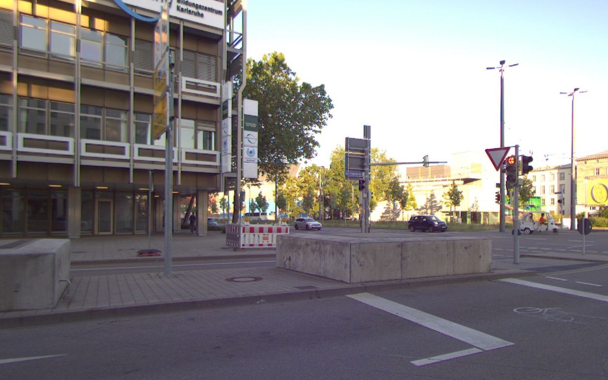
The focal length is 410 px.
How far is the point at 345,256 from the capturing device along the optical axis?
7599 millimetres

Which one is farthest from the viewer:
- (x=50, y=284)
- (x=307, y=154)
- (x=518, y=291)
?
(x=307, y=154)

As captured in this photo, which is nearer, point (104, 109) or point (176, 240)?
point (176, 240)

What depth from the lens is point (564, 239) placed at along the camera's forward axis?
21.7 metres

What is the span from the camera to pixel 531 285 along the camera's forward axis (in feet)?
25.1

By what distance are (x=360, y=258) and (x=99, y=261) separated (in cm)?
946

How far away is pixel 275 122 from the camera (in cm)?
3615

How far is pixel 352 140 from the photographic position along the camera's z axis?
2806 centimetres

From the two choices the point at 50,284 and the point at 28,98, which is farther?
the point at 28,98

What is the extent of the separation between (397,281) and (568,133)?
4451 centimetres

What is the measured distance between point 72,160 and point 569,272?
22.1m

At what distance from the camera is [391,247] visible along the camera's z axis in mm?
8005

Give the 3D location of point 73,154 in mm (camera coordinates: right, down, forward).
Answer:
(-11629, -1708, 21773)

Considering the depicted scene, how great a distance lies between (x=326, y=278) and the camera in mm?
7981

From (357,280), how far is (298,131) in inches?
1144

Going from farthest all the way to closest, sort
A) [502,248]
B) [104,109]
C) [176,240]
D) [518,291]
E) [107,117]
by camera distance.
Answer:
[107,117], [104,109], [176,240], [502,248], [518,291]

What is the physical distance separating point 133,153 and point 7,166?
562 centimetres

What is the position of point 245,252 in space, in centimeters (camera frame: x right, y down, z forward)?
(-225, 235, 1603)

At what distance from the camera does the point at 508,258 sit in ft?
41.1

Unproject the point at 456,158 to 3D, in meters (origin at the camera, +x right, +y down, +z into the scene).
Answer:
(29.44, -5.91, 77.29)

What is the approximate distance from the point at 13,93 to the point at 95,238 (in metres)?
7.81

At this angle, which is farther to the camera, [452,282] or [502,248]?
[502,248]

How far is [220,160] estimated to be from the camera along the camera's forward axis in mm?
25372
